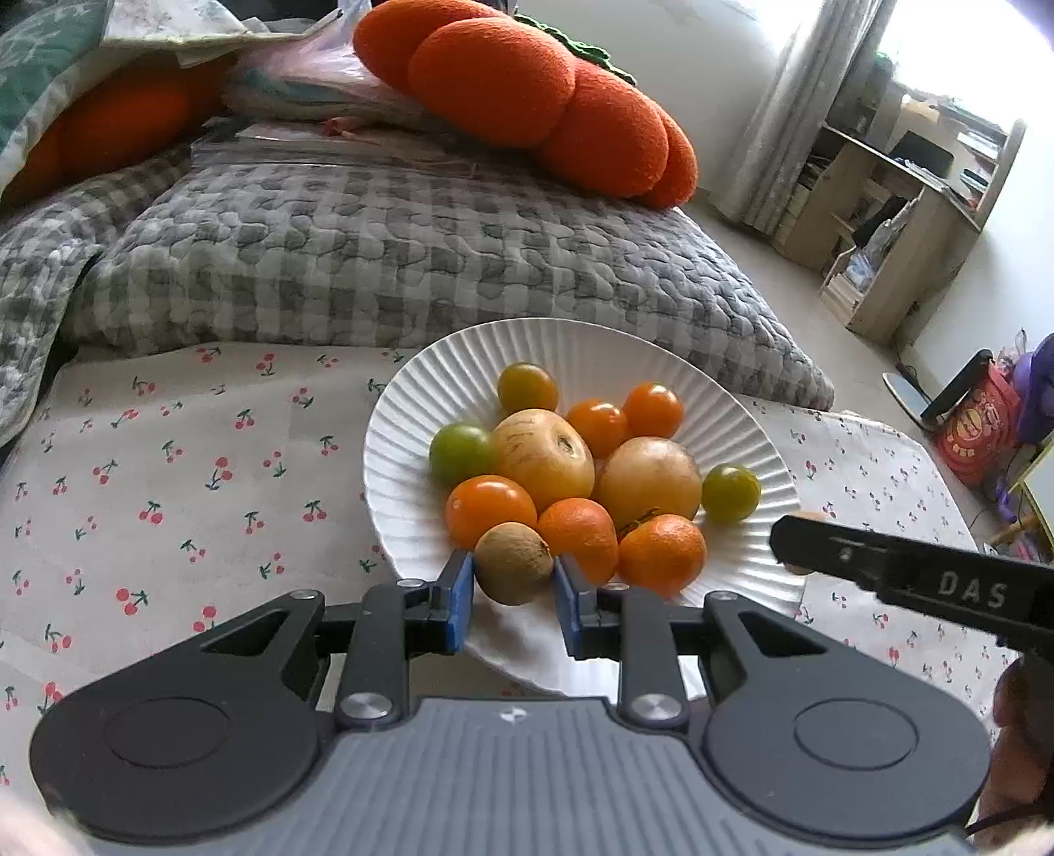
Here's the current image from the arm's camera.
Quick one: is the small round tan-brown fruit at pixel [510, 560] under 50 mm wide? Yes.
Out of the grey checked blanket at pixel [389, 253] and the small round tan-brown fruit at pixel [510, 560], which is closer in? The small round tan-brown fruit.
